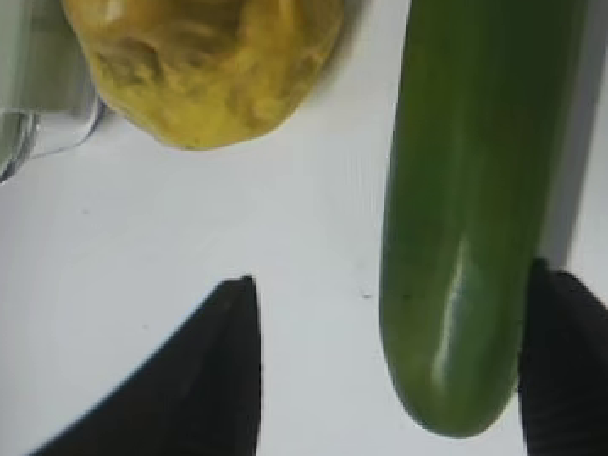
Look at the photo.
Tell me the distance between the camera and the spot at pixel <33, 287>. 0.335 m.
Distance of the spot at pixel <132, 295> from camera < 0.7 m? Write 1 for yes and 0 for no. 1
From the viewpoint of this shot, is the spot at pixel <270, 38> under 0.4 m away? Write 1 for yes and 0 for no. 1
